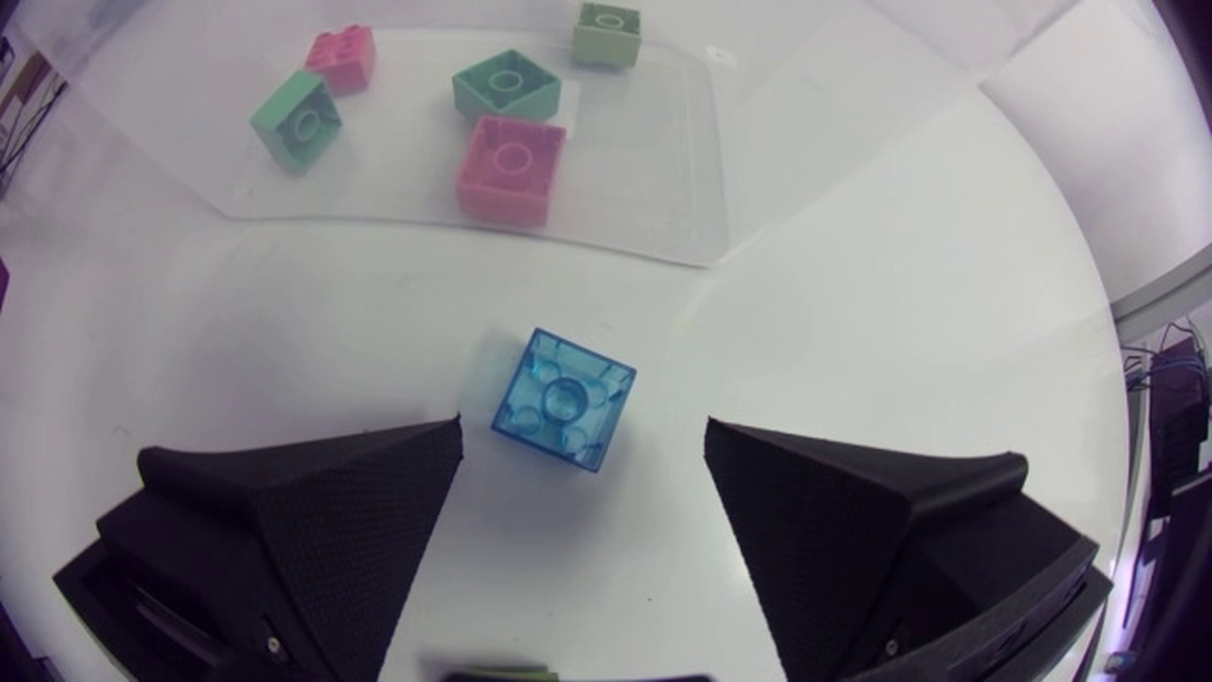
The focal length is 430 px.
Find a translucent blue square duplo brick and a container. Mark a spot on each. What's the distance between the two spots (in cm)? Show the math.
Translucent blue square duplo brick: at (570, 387), depth ≈ 11.9 cm
Container: at (771, 88), depth ≈ 20.7 cm
Gap across the image ≈ 18.8 cm
Depth gap = 20.7 - 11.9 = 8.8 cm
Straight-line distance = √(gap across the image² + depth gap²) = √(18.8² + 8.8²) = 20.8 cm
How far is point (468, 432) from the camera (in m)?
0.132
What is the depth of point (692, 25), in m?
0.215
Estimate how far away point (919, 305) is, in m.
0.174
